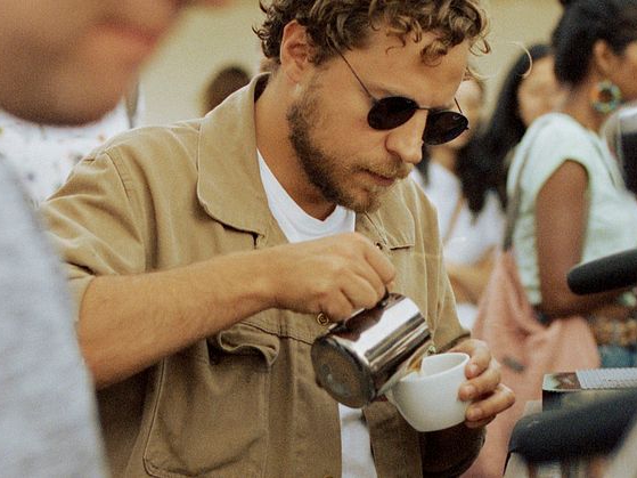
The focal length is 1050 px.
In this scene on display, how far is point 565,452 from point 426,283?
1399 mm

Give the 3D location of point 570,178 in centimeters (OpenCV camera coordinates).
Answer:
(66, -16, 274)

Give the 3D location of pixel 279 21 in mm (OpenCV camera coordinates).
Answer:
(-75, -423, 2041)

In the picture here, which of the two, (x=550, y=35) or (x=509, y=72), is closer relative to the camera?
(x=550, y=35)

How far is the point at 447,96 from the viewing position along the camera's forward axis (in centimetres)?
190

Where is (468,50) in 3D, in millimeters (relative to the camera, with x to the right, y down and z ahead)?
(281, -351, 1946)

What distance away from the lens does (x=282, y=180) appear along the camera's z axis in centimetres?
188

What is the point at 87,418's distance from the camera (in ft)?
2.28

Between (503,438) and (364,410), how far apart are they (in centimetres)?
83

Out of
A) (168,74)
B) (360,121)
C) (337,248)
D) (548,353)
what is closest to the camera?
(337,248)

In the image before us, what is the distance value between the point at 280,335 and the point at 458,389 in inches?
12.5

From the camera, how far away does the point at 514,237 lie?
2.87 m

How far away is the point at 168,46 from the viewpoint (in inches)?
26.1

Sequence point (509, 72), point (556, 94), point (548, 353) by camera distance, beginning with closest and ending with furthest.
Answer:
1. point (548, 353)
2. point (556, 94)
3. point (509, 72)

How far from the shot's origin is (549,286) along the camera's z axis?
106 inches

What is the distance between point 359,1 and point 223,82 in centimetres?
252

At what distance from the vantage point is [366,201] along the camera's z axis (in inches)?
73.8

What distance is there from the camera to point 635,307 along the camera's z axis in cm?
278

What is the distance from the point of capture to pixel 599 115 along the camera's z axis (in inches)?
117

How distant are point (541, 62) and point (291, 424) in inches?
116

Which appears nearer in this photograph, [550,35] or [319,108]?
[319,108]

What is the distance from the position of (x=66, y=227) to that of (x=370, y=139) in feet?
1.93

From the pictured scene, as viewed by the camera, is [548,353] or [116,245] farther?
[548,353]
